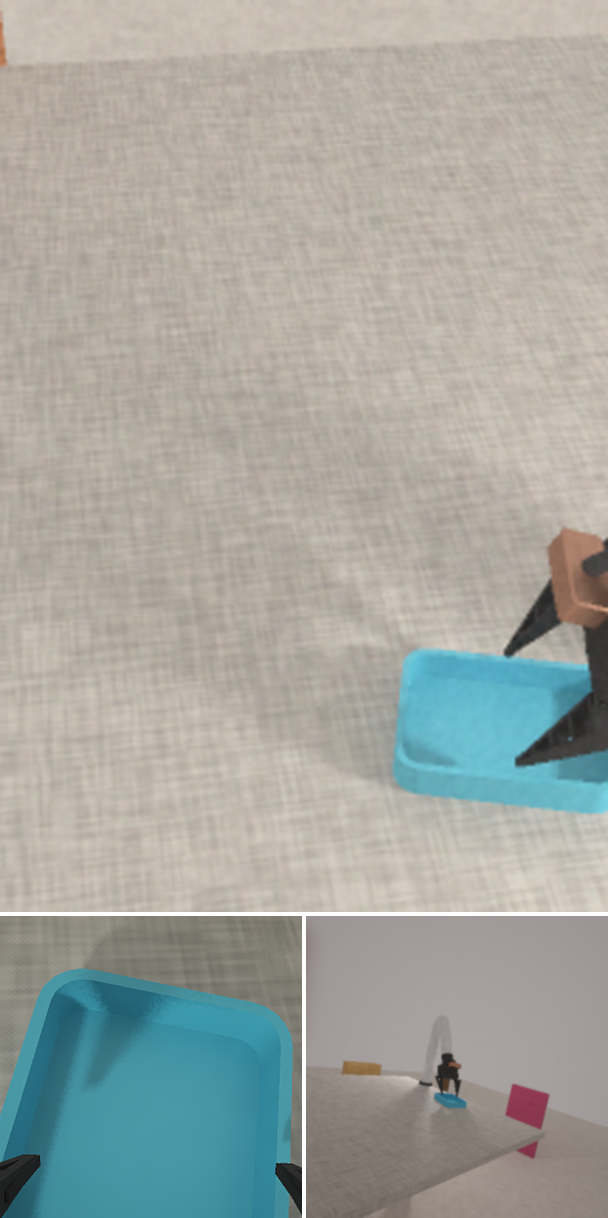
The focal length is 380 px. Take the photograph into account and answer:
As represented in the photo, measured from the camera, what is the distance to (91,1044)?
0.621 feet

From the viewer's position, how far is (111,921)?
22.4cm

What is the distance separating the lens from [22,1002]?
7.81 inches

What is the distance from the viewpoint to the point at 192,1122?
0.585 feet

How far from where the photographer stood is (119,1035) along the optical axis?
7.59 inches

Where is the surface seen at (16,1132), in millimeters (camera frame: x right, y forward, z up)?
(-53, 150, -26)

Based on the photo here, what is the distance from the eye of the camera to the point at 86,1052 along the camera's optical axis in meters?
0.187

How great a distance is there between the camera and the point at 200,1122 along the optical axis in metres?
0.179

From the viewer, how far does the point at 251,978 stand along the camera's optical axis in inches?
8.59

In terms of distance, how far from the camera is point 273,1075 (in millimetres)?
171
